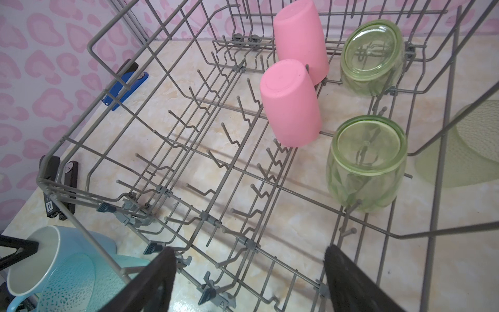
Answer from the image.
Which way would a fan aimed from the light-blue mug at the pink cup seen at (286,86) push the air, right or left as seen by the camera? right
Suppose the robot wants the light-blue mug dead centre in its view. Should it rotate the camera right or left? left
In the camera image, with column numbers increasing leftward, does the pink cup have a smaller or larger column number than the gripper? smaller
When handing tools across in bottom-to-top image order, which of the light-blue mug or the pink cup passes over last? the pink cup
